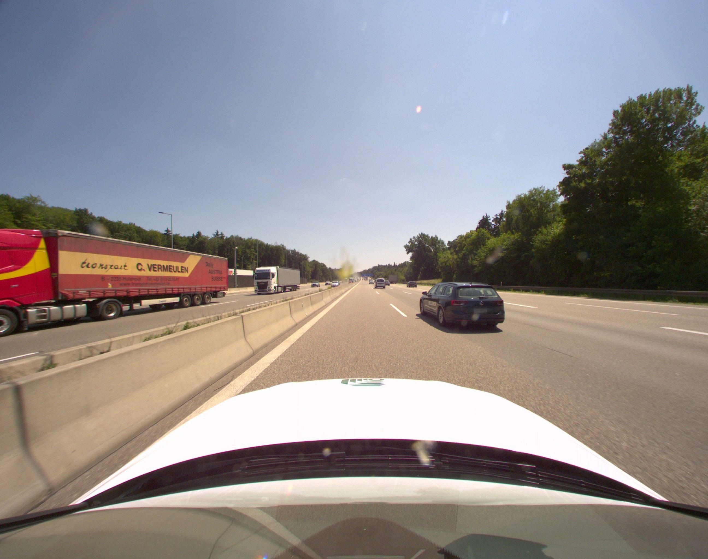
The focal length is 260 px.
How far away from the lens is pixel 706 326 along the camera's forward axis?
7970mm

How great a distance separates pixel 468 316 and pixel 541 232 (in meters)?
35.8

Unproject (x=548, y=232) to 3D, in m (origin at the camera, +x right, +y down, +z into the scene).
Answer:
(23.98, -5.60, 33.44)

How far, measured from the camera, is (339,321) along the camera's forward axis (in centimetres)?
953

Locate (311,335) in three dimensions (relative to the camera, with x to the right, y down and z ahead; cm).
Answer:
(-128, 154, 716)

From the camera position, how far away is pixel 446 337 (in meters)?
6.81

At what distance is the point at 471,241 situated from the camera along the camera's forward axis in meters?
61.0

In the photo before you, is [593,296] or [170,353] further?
[593,296]

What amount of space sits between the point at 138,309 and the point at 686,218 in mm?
39101

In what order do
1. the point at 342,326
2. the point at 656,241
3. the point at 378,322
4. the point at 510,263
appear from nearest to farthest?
the point at 342,326
the point at 378,322
the point at 656,241
the point at 510,263

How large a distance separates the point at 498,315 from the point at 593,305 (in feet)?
42.6

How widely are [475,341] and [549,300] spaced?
618 inches

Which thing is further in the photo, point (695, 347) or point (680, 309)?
point (680, 309)

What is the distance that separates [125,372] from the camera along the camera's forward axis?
8.95ft

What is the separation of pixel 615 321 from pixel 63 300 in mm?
21463

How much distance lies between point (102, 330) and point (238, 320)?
8508 mm

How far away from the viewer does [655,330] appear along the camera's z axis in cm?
759

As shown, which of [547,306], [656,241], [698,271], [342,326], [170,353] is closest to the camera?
[170,353]

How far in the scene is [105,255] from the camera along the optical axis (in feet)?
42.6

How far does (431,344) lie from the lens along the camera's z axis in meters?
6.18

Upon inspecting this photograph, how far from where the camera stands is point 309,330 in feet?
25.7

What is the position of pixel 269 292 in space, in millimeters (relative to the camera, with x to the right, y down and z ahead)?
(-12466, 1981, 37053)

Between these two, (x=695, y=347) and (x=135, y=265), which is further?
(x=135, y=265)
